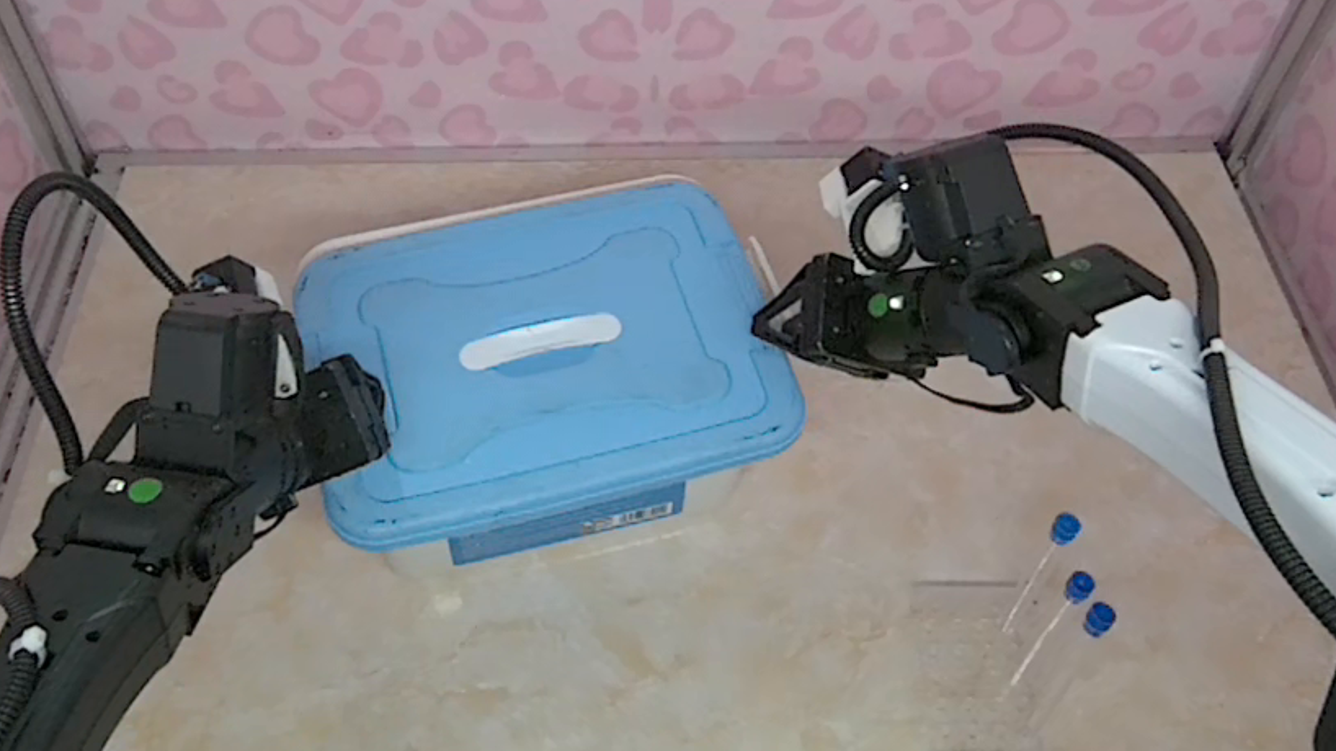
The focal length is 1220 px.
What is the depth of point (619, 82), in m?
1.202
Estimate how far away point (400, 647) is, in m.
0.911
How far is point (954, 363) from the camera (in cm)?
107.3
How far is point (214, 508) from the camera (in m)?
0.576
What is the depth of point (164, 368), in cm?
61.0
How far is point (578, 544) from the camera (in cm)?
94.9
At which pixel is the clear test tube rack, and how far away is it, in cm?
(1018, 743), 85.8 cm
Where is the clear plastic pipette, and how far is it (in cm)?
(541, 619), 92.3 cm
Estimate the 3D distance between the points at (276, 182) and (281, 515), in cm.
58.8
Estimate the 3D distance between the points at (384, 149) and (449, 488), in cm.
55.1
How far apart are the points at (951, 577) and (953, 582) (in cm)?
0.9
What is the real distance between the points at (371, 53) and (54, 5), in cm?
29.0
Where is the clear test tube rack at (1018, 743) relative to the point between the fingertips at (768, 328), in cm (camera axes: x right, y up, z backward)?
17.4, -29.1, 0.8
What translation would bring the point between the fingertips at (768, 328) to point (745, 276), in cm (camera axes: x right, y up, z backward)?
-1.0, 3.6, -5.3
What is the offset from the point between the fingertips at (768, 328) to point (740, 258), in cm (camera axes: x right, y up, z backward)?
-1.3, 5.0, -5.6
